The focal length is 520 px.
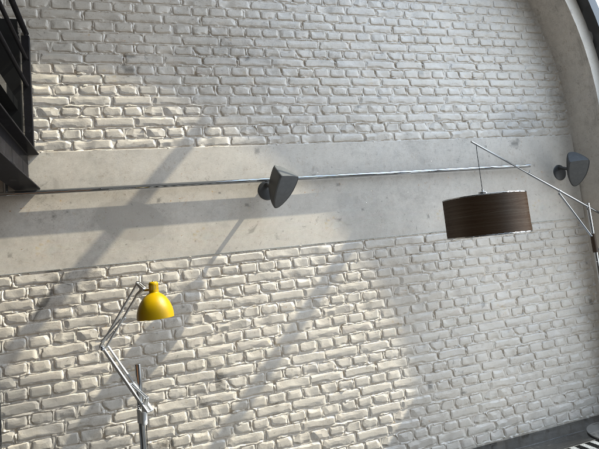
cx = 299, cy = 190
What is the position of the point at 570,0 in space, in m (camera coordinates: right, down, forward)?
(2.43, -1.71, 4.65)

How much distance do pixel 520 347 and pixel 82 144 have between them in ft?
12.5

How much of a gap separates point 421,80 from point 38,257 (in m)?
3.24

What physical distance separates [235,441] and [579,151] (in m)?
3.90

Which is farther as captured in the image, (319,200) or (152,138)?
(319,200)

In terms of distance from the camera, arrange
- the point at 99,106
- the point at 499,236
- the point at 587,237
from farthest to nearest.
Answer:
the point at 587,237
the point at 499,236
the point at 99,106

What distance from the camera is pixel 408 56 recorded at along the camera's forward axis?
4.42 meters

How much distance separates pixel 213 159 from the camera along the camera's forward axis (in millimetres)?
3763

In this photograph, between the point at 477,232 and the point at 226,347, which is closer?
the point at 477,232

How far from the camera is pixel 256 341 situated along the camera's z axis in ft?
12.1

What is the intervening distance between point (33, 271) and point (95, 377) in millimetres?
785

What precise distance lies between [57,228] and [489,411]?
141 inches

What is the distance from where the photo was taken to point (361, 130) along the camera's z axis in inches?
165

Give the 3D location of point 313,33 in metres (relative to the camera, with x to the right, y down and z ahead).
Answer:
(0.11, -1.27, 4.17)

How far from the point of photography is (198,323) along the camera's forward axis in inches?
141

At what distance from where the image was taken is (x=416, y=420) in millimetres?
3987

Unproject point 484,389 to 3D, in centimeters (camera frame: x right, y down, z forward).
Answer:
(150, 161, 420)

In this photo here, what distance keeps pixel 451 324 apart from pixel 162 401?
7.52 feet

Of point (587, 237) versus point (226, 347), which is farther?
point (587, 237)

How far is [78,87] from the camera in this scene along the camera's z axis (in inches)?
140

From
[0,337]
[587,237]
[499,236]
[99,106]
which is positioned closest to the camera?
[0,337]

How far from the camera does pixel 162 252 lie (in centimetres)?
356

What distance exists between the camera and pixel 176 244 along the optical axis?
11.8ft
